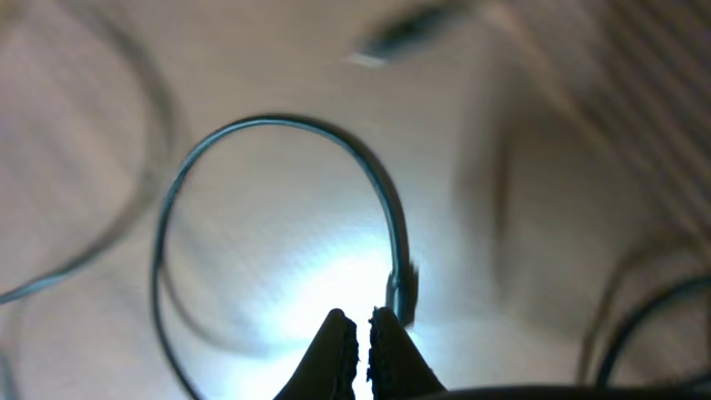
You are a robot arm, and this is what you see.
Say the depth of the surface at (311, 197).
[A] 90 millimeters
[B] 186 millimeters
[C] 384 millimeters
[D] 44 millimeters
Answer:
[B] 186 millimeters
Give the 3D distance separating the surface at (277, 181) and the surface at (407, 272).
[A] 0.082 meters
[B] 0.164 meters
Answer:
[A] 0.082 meters
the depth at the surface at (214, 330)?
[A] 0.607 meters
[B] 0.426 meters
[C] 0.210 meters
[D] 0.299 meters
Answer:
[C] 0.210 meters
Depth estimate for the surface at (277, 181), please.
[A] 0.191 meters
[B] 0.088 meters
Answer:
[A] 0.191 meters
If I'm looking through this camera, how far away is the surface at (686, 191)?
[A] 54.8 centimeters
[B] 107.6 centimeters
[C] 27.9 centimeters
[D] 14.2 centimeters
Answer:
[D] 14.2 centimeters
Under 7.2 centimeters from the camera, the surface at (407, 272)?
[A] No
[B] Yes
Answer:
[A] No
